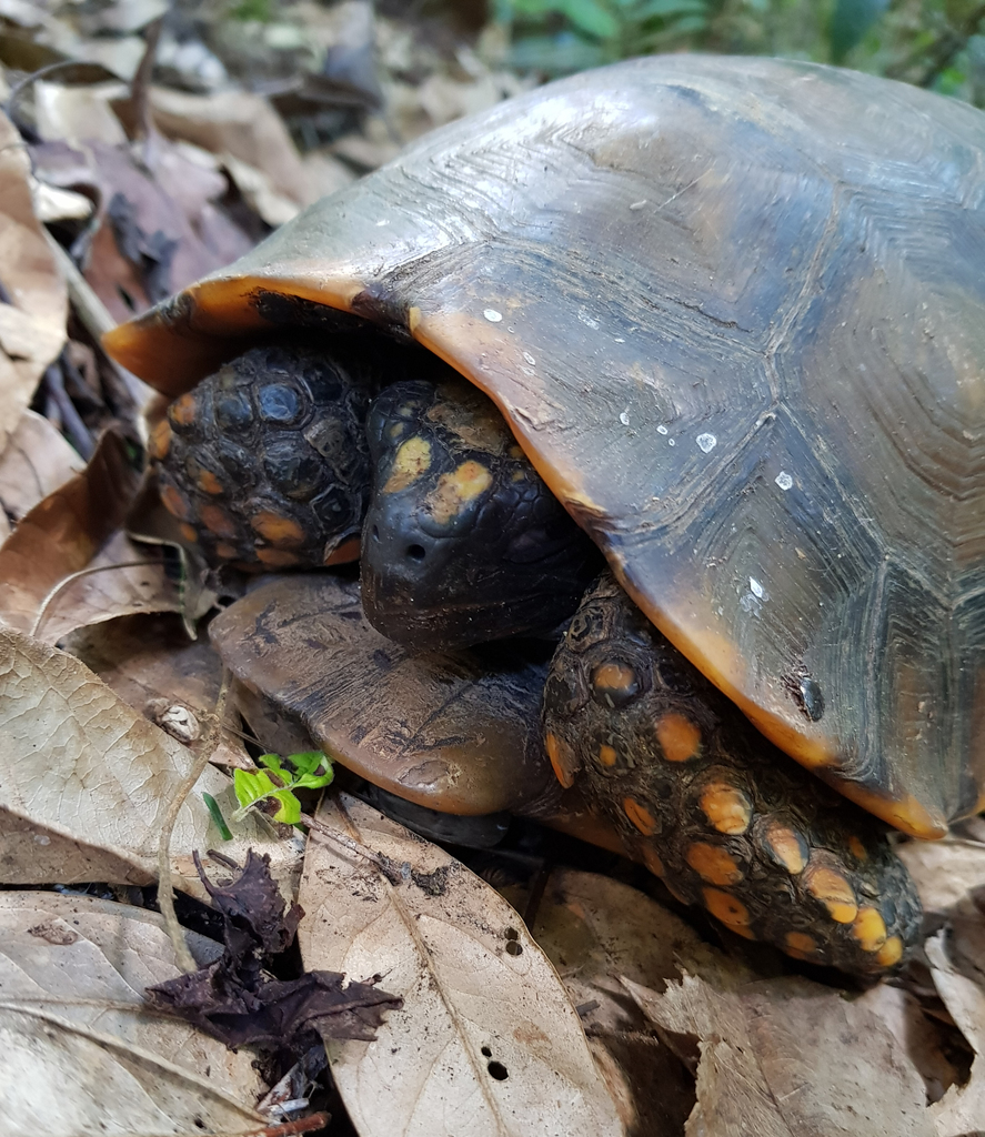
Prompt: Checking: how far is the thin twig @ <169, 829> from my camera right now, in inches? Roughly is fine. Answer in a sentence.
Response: In this image, the depth of the thin twig @ <169, 829> is roughly 9 inches.

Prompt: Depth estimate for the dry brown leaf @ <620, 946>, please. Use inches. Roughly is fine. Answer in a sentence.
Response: The camera depth at the dry brown leaf @ <620, 946> is 10 inches.

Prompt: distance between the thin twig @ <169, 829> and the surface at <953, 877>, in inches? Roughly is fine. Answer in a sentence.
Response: The thin twig @ <169, 829> and the surface at <953, 877> sit about 8 inches from each other.

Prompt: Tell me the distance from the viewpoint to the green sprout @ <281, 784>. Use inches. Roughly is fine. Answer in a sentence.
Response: From the look of it, the green sprout @ <281, 784> is 10 inches from the camera.

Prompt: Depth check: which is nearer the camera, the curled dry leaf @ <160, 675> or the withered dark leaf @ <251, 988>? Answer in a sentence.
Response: In the comparison between the curled dry leaf @ <160, 675> and the withered dark leaf @ <251, 988>, the closer to the camera is the withered dark leaf.

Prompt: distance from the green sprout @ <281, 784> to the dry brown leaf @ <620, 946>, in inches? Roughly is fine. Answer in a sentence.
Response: The green sprout @ <281, 784> and the dry brown leaf @ <620, 946> are 3 inches apart.

